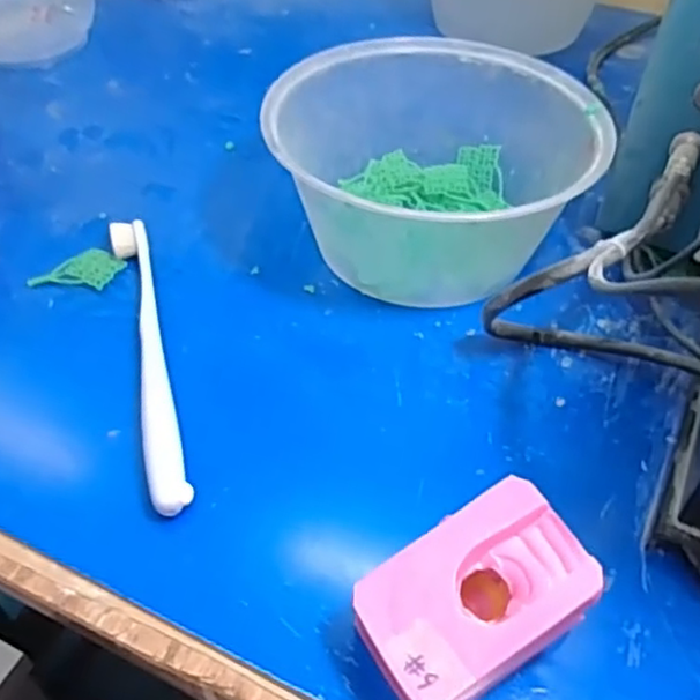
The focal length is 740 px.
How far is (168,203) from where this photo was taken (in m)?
0.432

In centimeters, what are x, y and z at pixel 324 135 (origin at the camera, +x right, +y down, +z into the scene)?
(-1.5, -12.0, 41.4)

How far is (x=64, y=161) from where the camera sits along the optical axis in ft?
1.515

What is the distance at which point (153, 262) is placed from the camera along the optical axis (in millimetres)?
388

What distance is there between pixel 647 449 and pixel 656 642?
0.085 meters

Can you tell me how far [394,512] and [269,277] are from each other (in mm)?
152

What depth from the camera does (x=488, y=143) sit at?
43.2 cm

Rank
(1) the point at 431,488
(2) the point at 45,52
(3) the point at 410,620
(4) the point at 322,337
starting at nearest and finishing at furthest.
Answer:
(3) the point at 410,620
(1) the point at 431,488
(4) the point at 322,337
(2) the point at 45,52

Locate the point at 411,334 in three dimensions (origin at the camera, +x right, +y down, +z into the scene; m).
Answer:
(0.031, -0.008, 0.366)

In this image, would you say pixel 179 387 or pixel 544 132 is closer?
pixel 179 387

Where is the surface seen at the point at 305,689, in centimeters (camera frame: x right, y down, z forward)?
(-1.5, 11.5, 25.0)

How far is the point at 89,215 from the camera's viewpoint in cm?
42.5

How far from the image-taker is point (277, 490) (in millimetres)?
304

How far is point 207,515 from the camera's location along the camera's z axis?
29.3 centimetres

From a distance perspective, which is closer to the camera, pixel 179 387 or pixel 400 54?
pixel 179 387

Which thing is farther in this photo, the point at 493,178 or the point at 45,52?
the point at 45,52

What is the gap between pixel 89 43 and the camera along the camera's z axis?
0.573m

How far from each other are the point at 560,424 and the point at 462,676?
138 mm

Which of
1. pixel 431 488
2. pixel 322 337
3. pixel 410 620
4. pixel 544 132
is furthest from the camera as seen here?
pixel 544 132

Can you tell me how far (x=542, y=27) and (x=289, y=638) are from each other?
498 mm

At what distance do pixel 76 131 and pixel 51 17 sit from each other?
0.467ft

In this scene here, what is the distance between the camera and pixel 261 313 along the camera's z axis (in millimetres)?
371

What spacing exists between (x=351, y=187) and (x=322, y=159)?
0.024 metres
